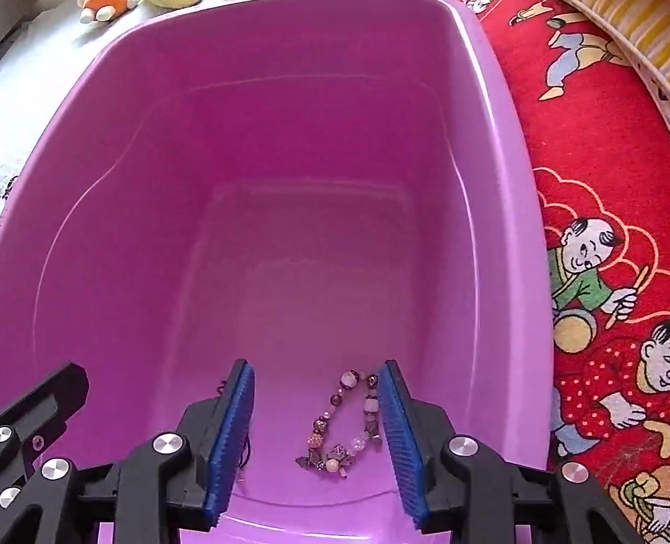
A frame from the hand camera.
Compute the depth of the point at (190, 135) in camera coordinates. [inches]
I'd estimate 11.5 in.

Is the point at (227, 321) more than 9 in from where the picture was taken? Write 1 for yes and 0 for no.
1

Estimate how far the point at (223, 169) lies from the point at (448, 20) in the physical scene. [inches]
The distance is about 9.4 in.

